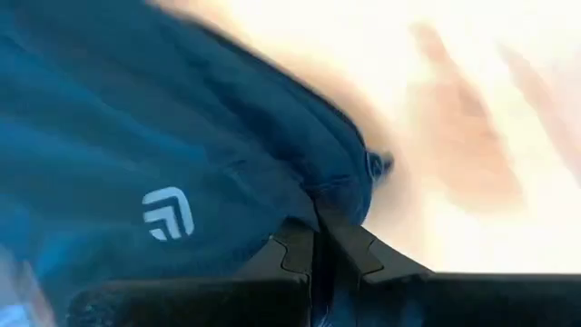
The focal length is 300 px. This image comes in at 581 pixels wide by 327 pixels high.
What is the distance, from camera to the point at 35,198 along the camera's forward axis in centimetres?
16.0

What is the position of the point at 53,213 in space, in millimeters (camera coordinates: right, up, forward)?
(-129, -27, 160)

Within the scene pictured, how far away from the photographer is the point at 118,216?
15.6 centimetres

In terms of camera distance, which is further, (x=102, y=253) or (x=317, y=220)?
(x=102, y=253)

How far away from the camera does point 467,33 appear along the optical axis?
0.136 m

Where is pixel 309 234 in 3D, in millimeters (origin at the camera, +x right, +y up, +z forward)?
(5, -18, 76)

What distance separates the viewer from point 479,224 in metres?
0.147

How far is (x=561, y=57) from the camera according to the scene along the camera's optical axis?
0.124 meters

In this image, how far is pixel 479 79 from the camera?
0.137m

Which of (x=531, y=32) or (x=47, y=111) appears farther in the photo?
(x=47, y=111)

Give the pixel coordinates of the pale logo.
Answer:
(169, 213)

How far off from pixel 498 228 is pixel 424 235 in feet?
0.113

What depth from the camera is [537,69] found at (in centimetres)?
12.7

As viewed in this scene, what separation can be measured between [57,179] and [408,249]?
0.196 meters

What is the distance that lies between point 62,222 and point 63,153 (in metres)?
0.038

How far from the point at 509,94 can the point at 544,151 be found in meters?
0.030

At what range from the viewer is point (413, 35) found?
145 mm

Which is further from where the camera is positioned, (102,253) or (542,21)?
(102,253)
